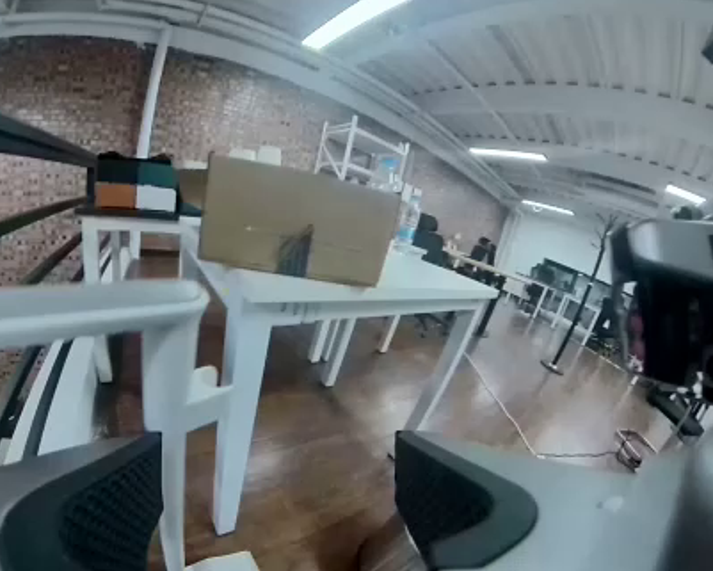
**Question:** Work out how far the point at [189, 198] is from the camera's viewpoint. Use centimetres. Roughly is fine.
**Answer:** 53 centimeters

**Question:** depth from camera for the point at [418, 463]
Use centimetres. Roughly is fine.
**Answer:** 7 centimeters

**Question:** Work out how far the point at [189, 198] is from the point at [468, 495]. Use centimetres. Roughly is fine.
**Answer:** 67 centimeters

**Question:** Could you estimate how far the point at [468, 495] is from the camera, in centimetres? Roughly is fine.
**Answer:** 5 centimeters

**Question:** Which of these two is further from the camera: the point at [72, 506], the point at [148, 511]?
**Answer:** the point at [148, 511]

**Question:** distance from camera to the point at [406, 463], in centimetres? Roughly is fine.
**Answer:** 8 centimeters

